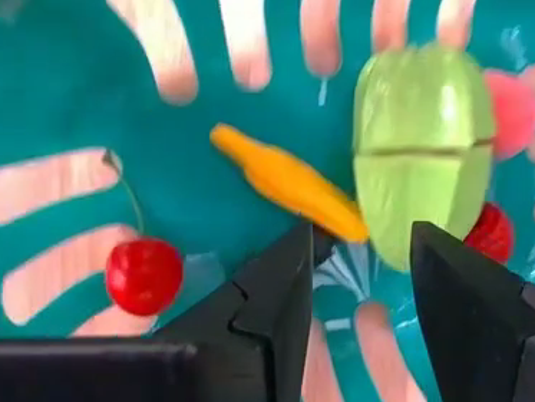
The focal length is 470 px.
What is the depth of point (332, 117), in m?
0.17
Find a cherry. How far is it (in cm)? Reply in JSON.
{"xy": [144, 273], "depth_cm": 14.9}
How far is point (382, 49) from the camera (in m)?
0.17
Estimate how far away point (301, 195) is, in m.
0.16
